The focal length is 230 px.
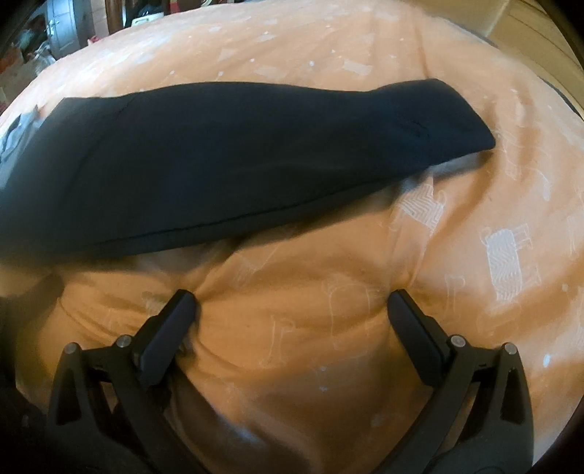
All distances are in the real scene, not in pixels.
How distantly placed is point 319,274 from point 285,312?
0.026 metres

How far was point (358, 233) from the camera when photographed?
11.6 cm

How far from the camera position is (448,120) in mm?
115

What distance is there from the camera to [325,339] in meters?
0.102

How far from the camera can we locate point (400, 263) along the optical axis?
11.0cm

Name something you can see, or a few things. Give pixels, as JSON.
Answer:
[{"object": "sheet", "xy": [475, 182]}]

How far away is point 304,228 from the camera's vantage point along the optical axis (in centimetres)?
12.0

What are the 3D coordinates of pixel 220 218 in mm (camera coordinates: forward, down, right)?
(112, -8, -36)

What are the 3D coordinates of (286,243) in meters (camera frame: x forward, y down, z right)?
(0.118, 0.006, -0.002)

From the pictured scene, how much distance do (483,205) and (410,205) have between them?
53 millimetres

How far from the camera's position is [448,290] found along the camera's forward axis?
10.0cm

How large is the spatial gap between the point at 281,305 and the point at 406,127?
5.03 inches

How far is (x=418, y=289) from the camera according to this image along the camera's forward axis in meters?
0.105

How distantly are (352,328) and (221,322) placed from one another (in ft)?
0.223

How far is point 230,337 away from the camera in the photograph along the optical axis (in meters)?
0.105
